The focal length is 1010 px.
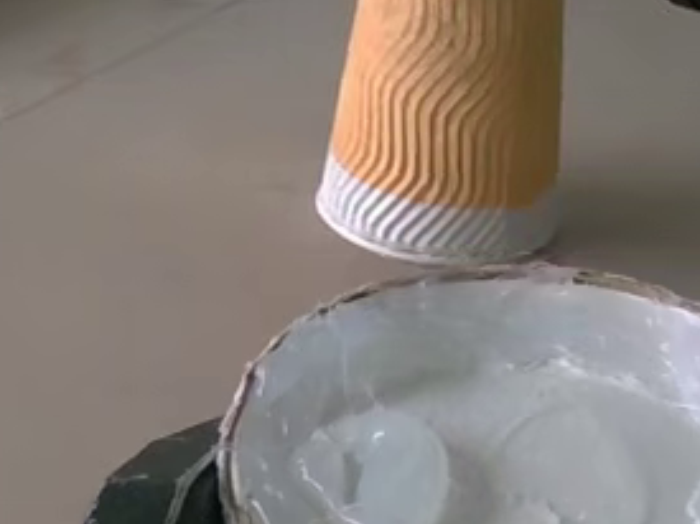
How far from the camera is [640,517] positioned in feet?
0.246

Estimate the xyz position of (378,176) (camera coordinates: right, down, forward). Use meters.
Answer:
(0.008, -0.022, 0.273)

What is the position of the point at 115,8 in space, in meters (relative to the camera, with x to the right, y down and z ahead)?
(-0.098, -0.106, 0.448)

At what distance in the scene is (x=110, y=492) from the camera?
0.080 m

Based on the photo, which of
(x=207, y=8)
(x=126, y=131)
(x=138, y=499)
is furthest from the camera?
(x=207, y=8)

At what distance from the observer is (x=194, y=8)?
1.501 feet

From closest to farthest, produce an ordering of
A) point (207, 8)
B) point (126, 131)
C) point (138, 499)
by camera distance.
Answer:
point (138, 499)
point (126, 131)
point (207, 8)

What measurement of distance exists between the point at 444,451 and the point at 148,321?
169 mm

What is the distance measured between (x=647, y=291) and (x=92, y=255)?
19.8cm

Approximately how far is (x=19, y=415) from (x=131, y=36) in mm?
244

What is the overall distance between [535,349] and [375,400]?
1.7 centimetres

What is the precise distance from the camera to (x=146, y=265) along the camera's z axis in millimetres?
266

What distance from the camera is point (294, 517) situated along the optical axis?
7.6 cm

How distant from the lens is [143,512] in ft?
0.251

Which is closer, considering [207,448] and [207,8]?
[207,448]

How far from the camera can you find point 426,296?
0.095 meters

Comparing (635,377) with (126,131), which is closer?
(635,377)

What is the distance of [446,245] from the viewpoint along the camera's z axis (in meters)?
0.278

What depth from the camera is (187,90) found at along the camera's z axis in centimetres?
37.7

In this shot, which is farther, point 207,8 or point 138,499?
point 207,8

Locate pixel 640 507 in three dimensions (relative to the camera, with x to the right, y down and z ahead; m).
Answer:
(0.023, 0.019, 0.076)

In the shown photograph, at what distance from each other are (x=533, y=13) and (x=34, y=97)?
18.6 cm
